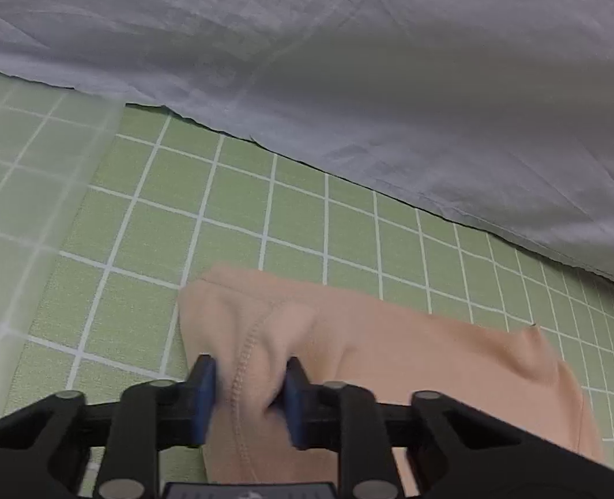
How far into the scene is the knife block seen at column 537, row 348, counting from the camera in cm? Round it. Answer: Not visible.
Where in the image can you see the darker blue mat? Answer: Darker blue mat not found.
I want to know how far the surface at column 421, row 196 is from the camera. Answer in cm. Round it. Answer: 32 cm.
